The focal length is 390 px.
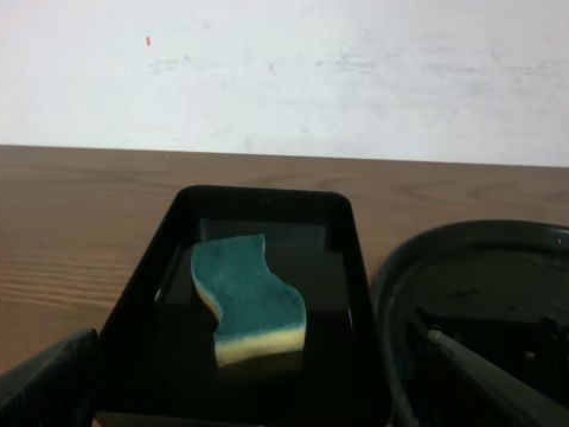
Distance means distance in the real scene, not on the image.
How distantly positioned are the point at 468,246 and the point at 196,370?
0.992ft

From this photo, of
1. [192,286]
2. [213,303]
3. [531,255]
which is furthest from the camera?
[531,255]

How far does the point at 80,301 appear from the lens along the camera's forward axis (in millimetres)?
321

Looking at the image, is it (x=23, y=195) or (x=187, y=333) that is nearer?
(x=187, y=333)

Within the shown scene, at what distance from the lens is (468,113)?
1.885 feet

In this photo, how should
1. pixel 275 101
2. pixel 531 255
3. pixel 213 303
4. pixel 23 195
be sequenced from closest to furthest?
1. pixel 213 303
2. pixel 531 255
3. pixel 23 195
4. pixel 275 101

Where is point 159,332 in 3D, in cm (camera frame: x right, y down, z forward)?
(-9.9, 9.4, 29.6)

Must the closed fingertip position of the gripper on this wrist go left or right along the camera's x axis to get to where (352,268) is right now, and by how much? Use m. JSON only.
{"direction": "right", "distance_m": 0.068}

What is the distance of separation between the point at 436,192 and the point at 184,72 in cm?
38.6

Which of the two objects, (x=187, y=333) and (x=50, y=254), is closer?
(x=187, y=333)

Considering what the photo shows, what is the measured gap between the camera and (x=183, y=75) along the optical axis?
0.543m

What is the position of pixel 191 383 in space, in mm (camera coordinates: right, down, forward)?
(-65, 118, 262)

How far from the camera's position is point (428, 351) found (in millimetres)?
93

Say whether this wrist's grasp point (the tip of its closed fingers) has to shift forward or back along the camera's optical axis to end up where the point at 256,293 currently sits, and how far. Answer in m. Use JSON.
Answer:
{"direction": "forward", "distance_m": 0.206}

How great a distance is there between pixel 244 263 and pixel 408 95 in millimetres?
377

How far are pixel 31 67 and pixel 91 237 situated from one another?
324 millimetres

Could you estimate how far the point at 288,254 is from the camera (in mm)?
392

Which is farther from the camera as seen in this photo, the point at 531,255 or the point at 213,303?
the point at 531,255

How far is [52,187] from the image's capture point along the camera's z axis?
0.490m

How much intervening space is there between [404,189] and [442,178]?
0.246ft

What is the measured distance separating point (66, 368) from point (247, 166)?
1.651 ft

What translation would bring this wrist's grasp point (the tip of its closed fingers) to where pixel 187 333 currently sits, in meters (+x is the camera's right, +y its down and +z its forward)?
(-0.069, 0.061, 0.203)

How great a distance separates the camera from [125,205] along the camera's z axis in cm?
46.1

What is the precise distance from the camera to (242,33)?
1.687 feet

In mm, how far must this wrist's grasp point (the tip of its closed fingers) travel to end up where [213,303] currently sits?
207

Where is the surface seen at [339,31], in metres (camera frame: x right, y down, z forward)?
(0.072, -0.241, 0.514)

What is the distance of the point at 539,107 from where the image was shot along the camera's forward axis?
22.52 inches
